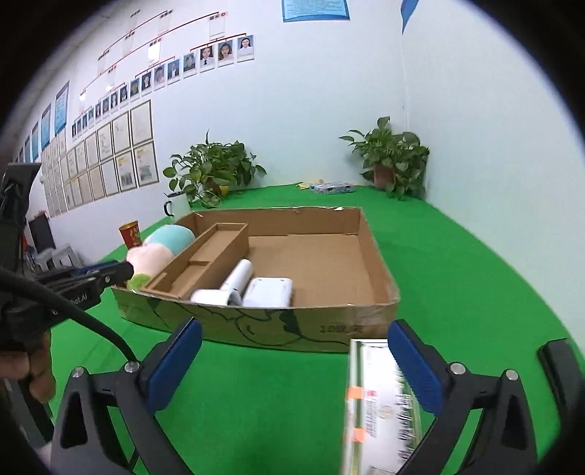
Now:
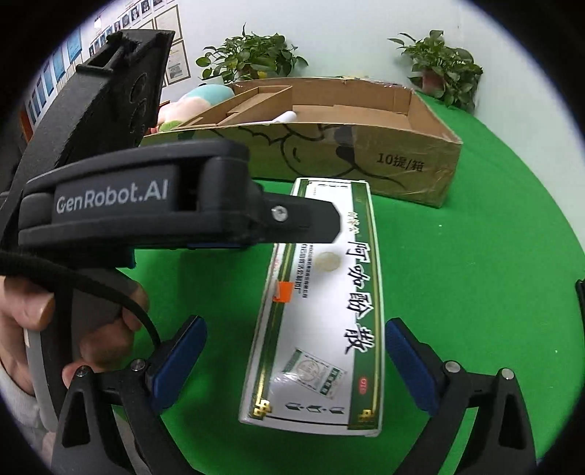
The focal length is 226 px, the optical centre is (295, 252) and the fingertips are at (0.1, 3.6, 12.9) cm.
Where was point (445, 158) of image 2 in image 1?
[382, 317]
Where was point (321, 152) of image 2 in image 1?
[271, 328]
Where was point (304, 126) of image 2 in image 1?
[253, 311]
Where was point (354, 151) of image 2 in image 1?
[299, 327]
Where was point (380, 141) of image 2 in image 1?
[320, 318]
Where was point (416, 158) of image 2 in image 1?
[356, 323]
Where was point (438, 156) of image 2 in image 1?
[375, 318]
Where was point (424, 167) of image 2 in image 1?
[364, 328]
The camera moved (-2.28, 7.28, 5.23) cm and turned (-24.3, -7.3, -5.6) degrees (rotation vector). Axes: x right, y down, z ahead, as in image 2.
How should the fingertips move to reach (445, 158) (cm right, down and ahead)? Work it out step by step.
Match in image 1: (382, 317)
Lens distortion: too large to triangulate
Depth ≈ 15.9 cm
Right of the camera ≈ 13.7 cm
Down from the camera ≈ -8.6 cm
Offset = (right, down, depth) − fingertips = (13.7, -8.6, 15.9) − (0.1, 3.6, 12.9) = (13.6, -12.2, 3.0) cm
Between the fingers? no
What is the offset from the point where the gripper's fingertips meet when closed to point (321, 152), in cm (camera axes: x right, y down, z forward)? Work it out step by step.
Match in image 1: (271, 328)
Lens distortion: too large to triangulate
Depth ≈ 20.1 cm
Right of the camera ≈ 2.6 cm
Down from the camera ≈ -9.6 cm
Offset = (right, down, depth) − fingertips = (2.6, -9.6, 20.1) − (0.1, 3.6, 12.9) = (2.5, -13.2, 7.2) cm
Between the fingers? no
